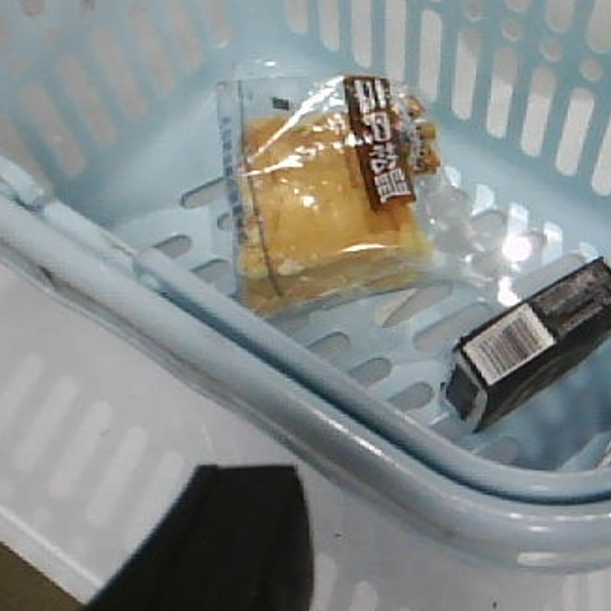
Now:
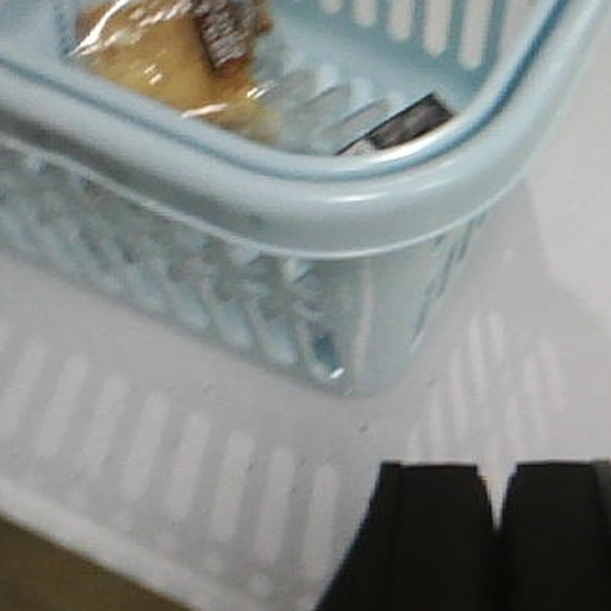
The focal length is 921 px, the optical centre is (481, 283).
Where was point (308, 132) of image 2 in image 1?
[460, 256]
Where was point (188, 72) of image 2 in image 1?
[349, 201]
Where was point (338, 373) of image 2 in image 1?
hidden
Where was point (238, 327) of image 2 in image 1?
hidden
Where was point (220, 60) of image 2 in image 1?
[384, 196]
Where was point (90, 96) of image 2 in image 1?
[279, 359]
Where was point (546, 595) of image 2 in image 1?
on the gripper
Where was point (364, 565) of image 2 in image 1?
on the gripper
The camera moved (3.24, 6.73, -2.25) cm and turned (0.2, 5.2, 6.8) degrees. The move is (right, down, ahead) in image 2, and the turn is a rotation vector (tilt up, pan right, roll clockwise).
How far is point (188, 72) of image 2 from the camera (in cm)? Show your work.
Same point in image 1: (349, 201)
Lens distortion: small
Corrected for the turn = (349, 201) rotated by (-0.2, -5.2, -6.8) degrees = (254, 224)
Shift in y = 224 - 72 = 152 px
Pixels from centre = 224 - 283 = -59 px
Depth = (focal length · move down - pixels from centre · move ahead) / shift = (921 · 6.73 - (-59) · (-2.25)) / 152 = (6198.33 - 132.75) / 152 = 6065.58 / 152 = 39.9 cm
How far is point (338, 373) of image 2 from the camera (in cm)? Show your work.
Same point in image 1: hidden, so can't triangulate
Depth ≈ 35.8 cm
